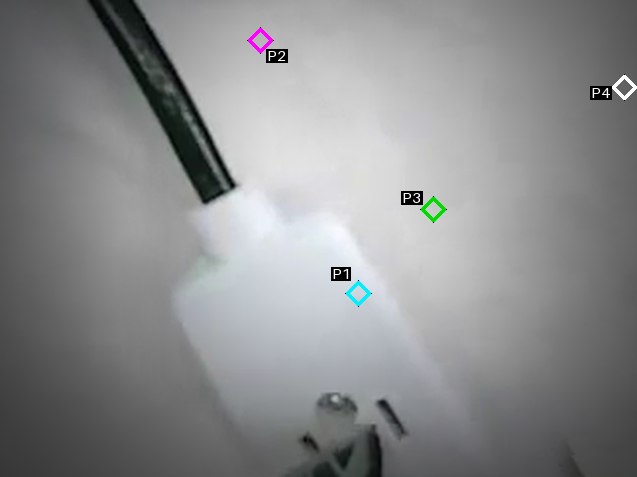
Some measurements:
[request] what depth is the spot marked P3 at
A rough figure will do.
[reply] 14 centimeters
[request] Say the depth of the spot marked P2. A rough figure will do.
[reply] 14 centimeters
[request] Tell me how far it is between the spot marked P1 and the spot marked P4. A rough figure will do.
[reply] 5 centimeters
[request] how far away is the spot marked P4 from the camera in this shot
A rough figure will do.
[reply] 13 centimeters
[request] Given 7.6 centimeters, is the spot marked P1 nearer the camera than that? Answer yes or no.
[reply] No
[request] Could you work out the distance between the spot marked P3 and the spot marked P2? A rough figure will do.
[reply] 4 centimeters
